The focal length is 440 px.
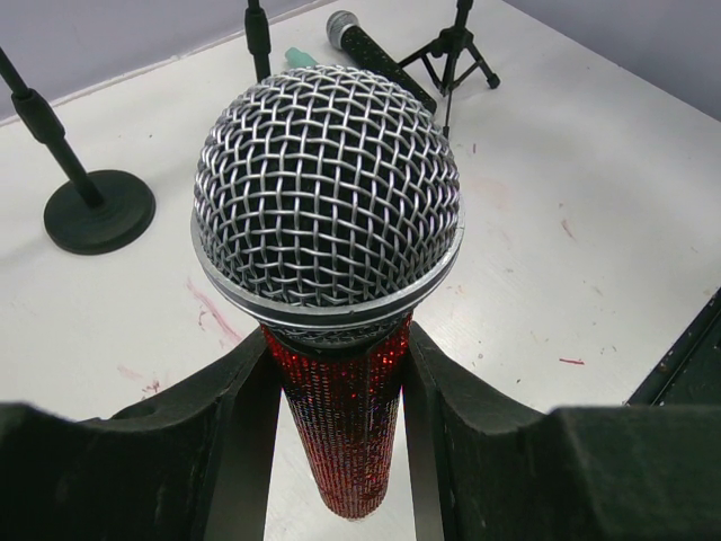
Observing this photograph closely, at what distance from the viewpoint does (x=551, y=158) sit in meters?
0.567

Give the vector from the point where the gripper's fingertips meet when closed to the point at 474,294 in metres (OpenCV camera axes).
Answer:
(0.120, 0.001, 0.303)

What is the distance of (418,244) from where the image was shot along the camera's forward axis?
0.076 m

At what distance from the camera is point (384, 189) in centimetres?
7.2

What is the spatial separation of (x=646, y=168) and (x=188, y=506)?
2.164ft

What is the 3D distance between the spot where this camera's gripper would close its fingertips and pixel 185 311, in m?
0.322

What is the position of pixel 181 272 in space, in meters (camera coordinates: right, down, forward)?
(-0.185, -0.004, 0.447)

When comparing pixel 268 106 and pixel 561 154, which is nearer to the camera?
pixel 268 106

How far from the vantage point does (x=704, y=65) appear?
638mm

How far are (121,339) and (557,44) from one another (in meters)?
0.759

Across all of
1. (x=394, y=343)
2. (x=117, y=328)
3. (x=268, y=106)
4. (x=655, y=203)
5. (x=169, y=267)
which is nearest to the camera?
(x=268, y=106)

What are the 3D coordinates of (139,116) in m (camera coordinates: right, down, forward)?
(-0.291, -0.206, 0.567)

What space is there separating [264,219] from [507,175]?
0.527 m

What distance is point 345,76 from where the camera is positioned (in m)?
0.077

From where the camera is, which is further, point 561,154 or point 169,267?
point 561,154

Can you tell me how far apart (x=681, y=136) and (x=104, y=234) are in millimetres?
738

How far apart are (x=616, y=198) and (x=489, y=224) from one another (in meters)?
0.174

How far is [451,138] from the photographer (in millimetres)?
577

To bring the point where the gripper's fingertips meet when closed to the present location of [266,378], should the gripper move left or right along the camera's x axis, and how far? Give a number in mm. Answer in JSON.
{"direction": "left", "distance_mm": 19}

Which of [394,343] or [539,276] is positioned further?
[539,276]

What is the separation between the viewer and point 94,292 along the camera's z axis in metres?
0.430

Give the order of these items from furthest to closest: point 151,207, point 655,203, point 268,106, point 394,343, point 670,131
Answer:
1. point 670,131
2. point 655,203
3. point 151,207
4. point 394,343
5. point 268,106

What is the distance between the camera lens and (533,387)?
40.3 cm

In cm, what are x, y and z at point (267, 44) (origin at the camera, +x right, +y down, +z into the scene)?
(-10.1, -24.4, 46.3)

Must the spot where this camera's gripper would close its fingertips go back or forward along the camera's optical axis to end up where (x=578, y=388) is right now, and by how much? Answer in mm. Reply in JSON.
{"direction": "forward", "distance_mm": 256}

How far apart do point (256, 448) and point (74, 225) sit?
1.478ft

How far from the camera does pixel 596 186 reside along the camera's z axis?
21.42 inches
